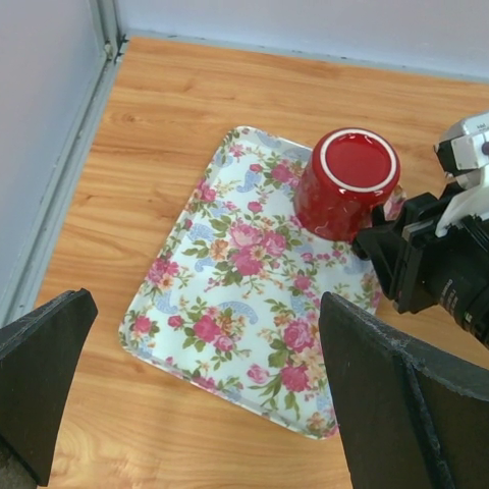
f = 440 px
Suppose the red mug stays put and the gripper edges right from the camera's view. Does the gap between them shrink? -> yes
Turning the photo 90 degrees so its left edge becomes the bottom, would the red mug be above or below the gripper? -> above
